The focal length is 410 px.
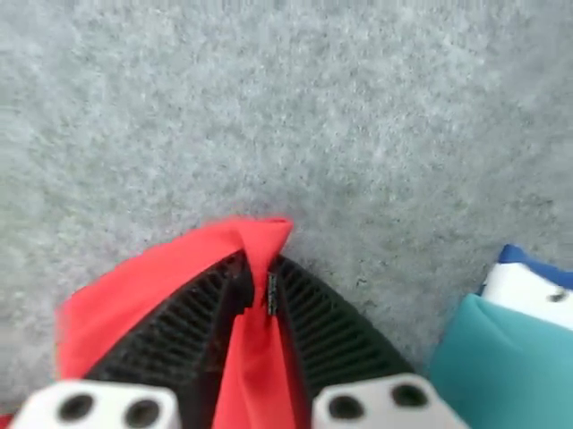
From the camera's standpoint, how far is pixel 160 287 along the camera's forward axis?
140 millimetres

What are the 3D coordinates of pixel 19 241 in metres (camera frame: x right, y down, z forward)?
(-0.095, 0.012, 0.148)

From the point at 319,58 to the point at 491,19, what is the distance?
63mm

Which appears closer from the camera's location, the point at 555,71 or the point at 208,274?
the point at 208,274

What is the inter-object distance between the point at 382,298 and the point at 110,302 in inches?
3.90

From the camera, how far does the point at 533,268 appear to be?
0.456ft

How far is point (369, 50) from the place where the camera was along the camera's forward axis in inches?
5.69

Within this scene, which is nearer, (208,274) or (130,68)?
(208,274)

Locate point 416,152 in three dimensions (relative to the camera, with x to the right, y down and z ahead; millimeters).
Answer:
(50, -21, 150)

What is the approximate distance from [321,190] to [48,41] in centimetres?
10.8

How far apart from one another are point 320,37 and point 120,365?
0.120 metres

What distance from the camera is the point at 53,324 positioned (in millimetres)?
152

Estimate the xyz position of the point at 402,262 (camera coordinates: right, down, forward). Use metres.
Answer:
(0.046, 0.020, 0.155)

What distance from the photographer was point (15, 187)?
0.145m

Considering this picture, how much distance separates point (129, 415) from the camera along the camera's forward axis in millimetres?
72

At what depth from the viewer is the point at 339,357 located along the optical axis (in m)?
0.090

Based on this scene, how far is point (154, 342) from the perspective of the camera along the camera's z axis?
0.300 ft

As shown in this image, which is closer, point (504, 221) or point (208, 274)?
point (208, 274)

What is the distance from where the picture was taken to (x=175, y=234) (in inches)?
5.89

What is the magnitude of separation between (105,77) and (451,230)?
137 mm

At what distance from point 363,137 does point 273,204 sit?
4.1cm
